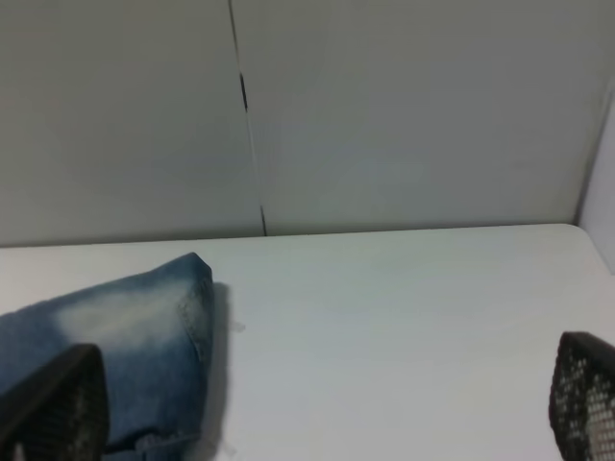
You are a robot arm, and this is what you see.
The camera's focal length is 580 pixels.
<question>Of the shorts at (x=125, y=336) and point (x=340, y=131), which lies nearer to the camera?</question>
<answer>shorts at (x=125, y=336)</answer>
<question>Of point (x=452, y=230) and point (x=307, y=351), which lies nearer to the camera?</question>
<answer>point (x=307, y=351)</answer>
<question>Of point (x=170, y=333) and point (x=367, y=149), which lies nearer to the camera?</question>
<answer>point (x=170, y=333)</answer>
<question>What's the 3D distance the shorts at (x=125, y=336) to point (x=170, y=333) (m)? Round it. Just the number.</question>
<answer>0.04</answer>
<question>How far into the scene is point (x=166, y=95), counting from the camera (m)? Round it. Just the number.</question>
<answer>0.68</answer>
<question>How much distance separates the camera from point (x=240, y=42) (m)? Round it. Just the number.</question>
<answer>0.64</answer>
